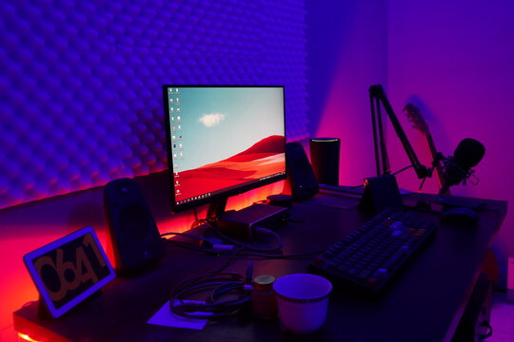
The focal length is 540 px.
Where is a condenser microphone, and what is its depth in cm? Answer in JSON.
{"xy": [462, 162], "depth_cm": 186.1}
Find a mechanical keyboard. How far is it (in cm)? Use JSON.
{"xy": [375, 249], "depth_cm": 120.1}
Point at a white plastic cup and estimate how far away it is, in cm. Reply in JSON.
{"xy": [303, 301], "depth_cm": 94.2}
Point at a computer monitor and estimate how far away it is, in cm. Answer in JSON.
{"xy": [223, 142], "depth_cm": 147.6}
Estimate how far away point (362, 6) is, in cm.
250.7
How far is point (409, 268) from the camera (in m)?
1.17
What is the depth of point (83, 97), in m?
1.26
